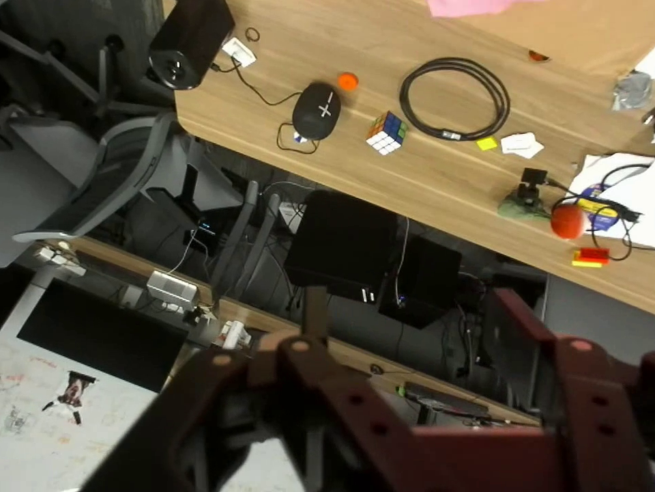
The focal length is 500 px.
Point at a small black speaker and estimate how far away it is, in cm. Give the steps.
Location: (316, 112)
Endpoints: (306, 138), (328, 82)
Apparent span = sqrt((328 - 306)**2 + (138 - 82)**2) = 60 px
Real span ~ 12.7 cm
Depth = focal length * real span / apparent span = 500 * 12.7 / 60 = 105.8 cm
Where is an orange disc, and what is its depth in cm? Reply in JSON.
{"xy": [348, 80], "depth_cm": 103.6}
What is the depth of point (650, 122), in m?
0.899
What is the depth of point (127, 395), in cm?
293.2
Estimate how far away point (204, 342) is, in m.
3.015
